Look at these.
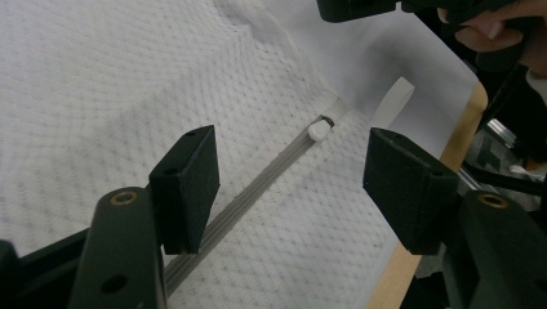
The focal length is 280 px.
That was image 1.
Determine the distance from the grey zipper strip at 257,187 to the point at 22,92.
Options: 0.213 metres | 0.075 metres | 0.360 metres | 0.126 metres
0.126 metres
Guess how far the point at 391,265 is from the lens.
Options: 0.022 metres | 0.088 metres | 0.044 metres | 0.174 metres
0.174 metres
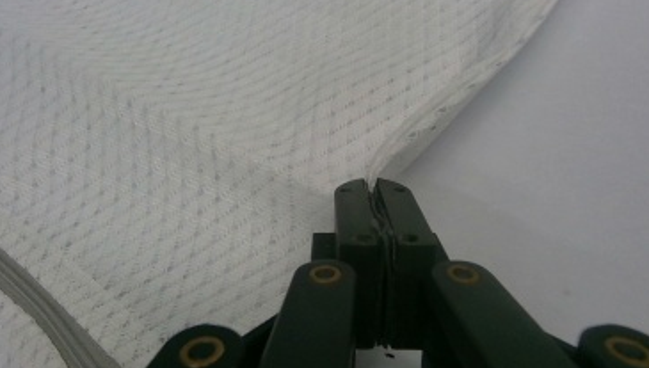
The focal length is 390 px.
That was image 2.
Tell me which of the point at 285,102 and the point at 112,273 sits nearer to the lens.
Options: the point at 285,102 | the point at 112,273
the point at 112,273
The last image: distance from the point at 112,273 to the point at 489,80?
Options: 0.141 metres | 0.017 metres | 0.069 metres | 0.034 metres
0.141 metres
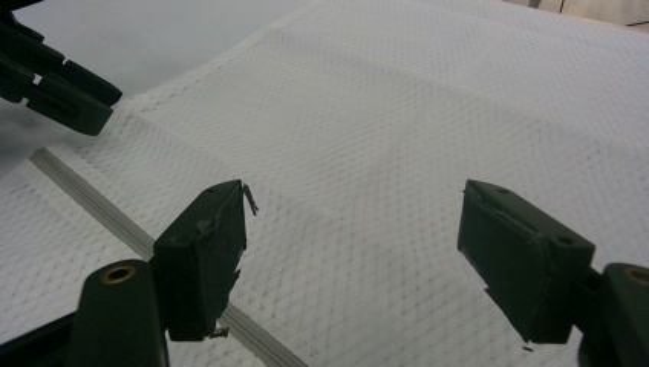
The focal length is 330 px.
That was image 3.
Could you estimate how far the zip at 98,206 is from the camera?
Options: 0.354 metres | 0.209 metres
0.209 metres
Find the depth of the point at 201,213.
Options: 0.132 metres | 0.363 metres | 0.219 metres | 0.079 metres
0.079 metres
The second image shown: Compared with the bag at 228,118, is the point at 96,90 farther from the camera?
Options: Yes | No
Yes
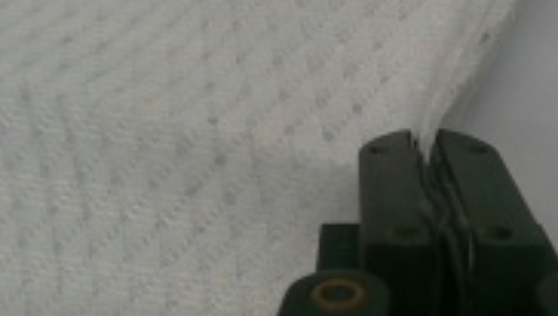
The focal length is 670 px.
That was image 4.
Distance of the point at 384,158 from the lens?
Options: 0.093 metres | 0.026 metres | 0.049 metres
0.093 metres
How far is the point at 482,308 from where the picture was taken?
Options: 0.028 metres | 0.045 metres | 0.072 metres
0.072 metres
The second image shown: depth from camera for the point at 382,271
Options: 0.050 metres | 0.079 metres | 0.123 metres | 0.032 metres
0.079 metres
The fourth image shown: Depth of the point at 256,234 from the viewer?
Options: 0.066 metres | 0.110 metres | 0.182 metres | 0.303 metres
0.110 metres
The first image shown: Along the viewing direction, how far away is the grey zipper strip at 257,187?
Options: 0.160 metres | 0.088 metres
0.160 metres
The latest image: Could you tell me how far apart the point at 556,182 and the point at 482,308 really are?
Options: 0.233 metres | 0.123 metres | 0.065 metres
0.065 metres
